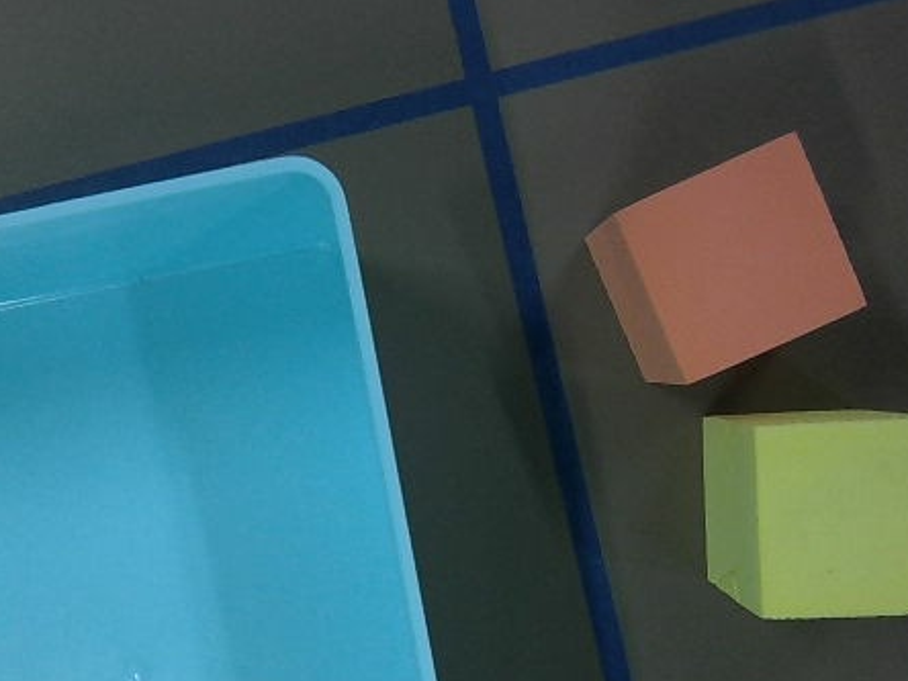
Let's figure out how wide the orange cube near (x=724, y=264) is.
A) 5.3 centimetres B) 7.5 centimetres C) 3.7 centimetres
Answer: B) 7.5 centimetres
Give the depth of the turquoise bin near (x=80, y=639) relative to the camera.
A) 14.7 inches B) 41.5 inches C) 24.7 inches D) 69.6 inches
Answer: A) 14.7 inches
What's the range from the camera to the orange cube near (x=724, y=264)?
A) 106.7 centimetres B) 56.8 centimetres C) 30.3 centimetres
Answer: C) 30.3 centimetres
